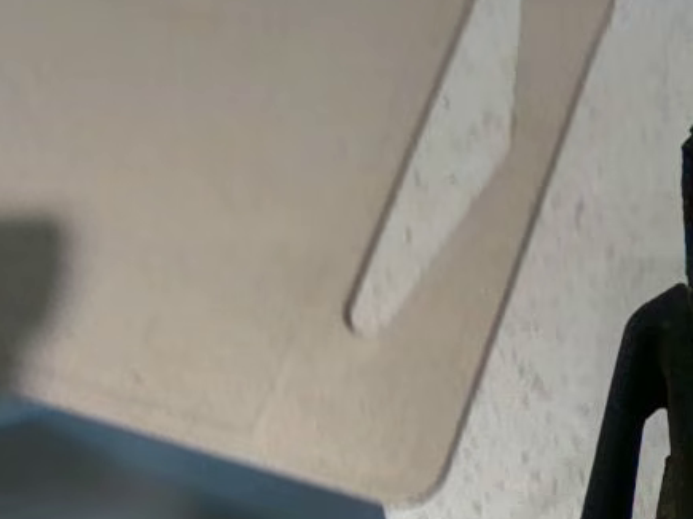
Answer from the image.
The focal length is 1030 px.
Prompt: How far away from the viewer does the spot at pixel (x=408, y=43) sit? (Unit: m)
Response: Looks like 0.37 m.

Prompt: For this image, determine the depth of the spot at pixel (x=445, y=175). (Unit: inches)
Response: 13 in.

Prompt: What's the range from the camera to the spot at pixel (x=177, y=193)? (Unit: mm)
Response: 367 mm, roughly.

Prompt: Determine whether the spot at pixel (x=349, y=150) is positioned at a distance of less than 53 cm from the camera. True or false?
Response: true

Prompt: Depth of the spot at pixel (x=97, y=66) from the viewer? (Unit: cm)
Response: Somewhere near 40 cm.

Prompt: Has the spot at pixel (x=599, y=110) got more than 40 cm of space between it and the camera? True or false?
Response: false

